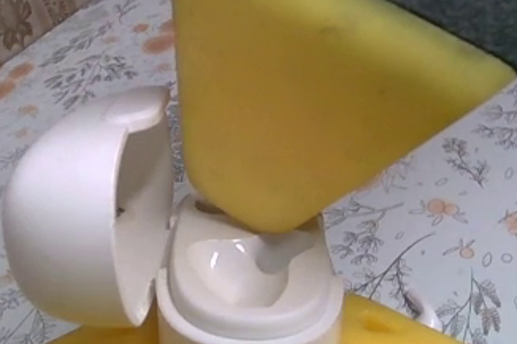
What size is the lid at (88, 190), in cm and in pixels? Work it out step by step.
Actual size ≈ 2.5 cm
Endpoints: (88, 103), (88, 324)
Size in pixels = 324 − 103 = 221 px
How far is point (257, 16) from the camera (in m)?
0.057
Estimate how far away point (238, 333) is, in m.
0.064
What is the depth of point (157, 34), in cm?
70.2
